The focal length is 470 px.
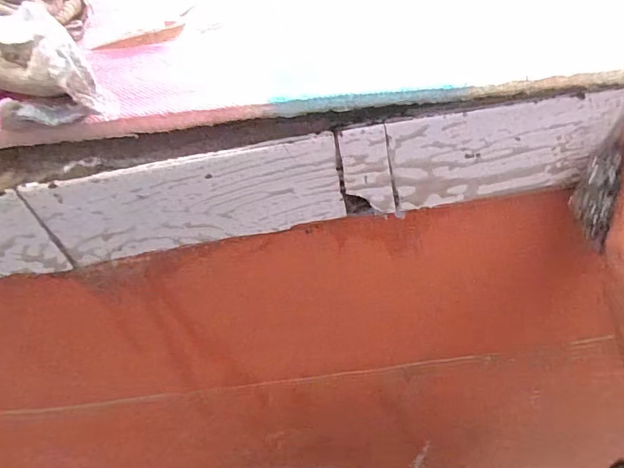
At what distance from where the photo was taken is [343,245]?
282mm

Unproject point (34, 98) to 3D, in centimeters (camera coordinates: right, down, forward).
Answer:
(-12.2, -6.1, 21.3)

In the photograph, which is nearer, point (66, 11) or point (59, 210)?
point (59, 210)

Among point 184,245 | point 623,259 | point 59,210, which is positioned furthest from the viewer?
point 184,245

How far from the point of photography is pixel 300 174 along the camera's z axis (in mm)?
236

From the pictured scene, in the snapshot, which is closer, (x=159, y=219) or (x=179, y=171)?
(x=179, y=171)

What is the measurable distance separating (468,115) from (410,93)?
0.036 metres

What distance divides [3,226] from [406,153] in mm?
205

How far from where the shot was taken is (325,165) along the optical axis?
0.234 m

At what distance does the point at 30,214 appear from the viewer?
24.0cm

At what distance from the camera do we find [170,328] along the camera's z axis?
1.069 ft

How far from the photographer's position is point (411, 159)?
0.236 metres

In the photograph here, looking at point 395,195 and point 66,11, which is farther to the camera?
point 66,11

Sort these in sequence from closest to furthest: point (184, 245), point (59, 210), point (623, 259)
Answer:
1. point (623, 259)
2. point (59, 210)
3. point (184, 245)

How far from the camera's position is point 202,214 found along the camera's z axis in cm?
25.1

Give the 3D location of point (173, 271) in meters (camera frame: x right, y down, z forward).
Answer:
(-0.080, 0.021, 0.284)

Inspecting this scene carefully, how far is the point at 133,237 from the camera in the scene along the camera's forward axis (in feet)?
0.847

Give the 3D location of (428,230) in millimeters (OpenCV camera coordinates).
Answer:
(73, -3, 285)

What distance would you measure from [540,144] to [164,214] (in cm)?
20.0

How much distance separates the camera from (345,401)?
431 mm

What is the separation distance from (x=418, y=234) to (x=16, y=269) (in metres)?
0.225

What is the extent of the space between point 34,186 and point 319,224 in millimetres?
141

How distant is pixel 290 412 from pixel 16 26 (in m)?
0.358
